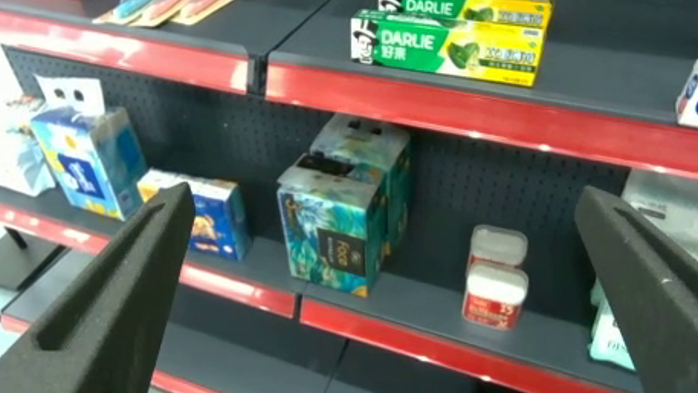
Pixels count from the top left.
What's the range from the camera to pixel (520, 288)? Reply in plain English. Answer: Roughly 69.0 cm.
What's the range from the camera to pixel (29, 259)? Reply in plain English. Answer: Roughly 143.8 cm.
What's the range from the camera to pixel (575, 181)? Reply in plain English. Answer: Roughly 77.0 cm.
